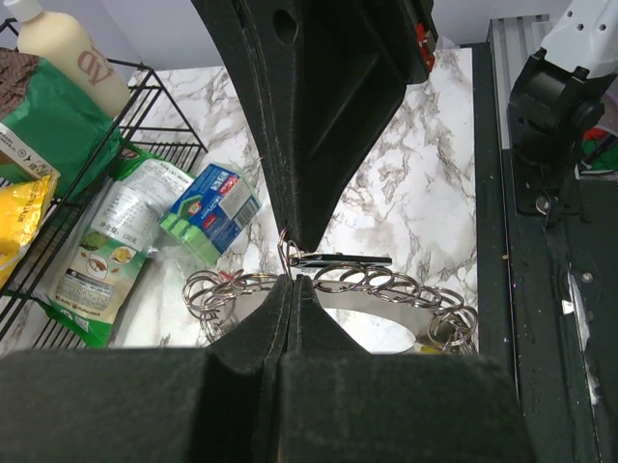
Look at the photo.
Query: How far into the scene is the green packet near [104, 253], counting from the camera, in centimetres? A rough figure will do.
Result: 47
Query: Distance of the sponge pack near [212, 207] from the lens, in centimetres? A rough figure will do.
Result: 49
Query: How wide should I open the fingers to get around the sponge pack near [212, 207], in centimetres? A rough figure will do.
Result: 12
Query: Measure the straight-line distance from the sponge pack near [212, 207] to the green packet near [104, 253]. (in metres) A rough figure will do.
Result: 0.14
